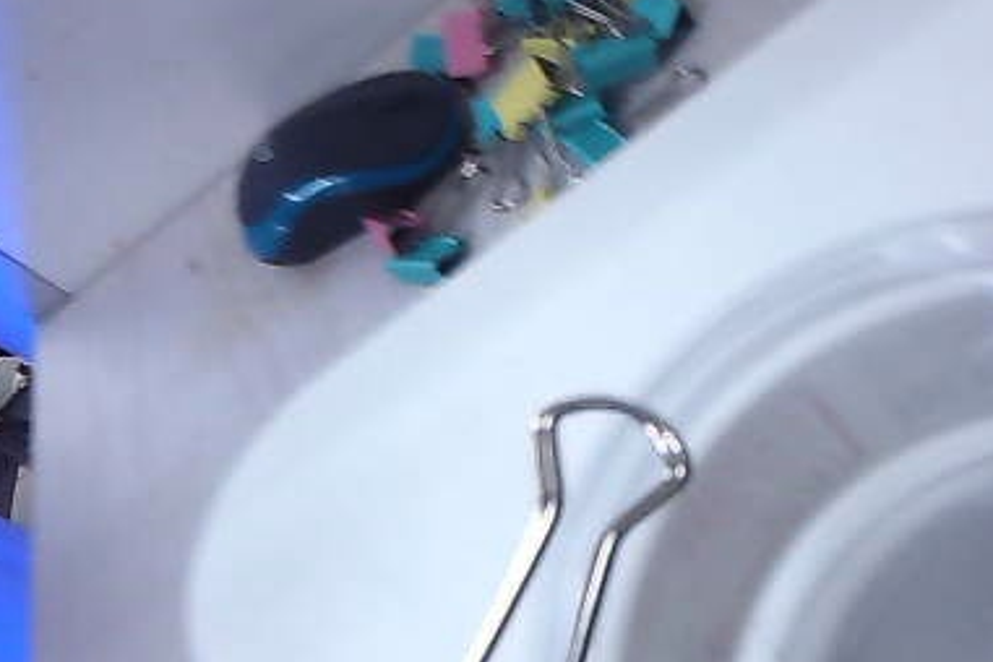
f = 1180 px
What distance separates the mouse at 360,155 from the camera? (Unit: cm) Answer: About 42.1 cm
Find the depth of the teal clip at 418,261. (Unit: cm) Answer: About 40.4 cm
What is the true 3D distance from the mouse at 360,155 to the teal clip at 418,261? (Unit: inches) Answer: About 1.9 in
